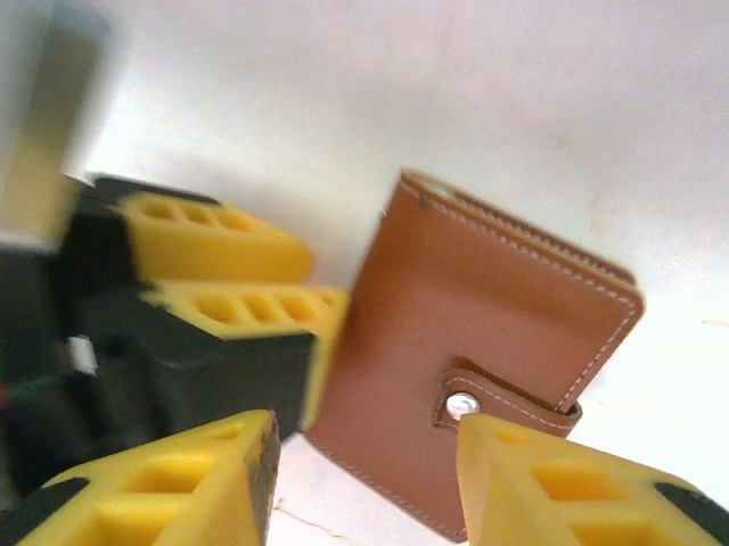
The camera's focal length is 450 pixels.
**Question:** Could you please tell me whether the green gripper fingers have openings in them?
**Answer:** The gripper fingers are yellow rather than green, and they do have openings in them.

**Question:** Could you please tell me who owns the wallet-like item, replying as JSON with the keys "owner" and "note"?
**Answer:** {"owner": null, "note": "The photo can't show who owns it."}

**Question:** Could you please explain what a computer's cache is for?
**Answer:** A cache keeps frequently used data close at hand so that it can be accessed more quickly.

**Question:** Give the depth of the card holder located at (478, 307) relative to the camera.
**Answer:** 13.0 cm

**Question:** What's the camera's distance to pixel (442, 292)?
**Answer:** 13.4 cm

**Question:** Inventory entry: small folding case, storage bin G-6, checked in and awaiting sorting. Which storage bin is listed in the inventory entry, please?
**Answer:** Bin G-6

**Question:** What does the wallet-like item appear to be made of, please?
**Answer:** It appears to be made of leather or a leather-like material.

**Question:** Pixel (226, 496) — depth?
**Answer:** 6.7 cm

